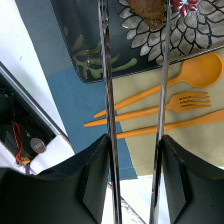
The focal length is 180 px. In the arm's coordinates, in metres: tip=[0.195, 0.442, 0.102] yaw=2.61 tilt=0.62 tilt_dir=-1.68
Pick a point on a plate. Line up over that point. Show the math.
Plate: at (86, 38)
Spot straight below the gripper: (156, 107)
Offset right in the image ~ -0.085 m
Offset up in the image ~ 0.083 m
Image right, in the arm's axes = (cos(yaw), sin(yaw)) = (cos(2.61), sin(2.61)) = (-0.862, 0.507)
Image up, in the arm's axes = (-sin(yaw), cos(yaw)) = (-0.507, -0.862)
Move = offset right * image right + offset up * image up = -0.085 * (-0.862, 0.507) + 0.083 * (-0.507, -0.862) = (0.031, -0.115) m
Target = tip + move = (0.195, 0.442) + (0.031, -0.115) = (0.226, 0.327) m
Distance to move = sqrt(0.031**2 + (-0.115)**2) = 0.119 m
Already lined up (within 0.02 m)? 0.119 >= 0.02, so no
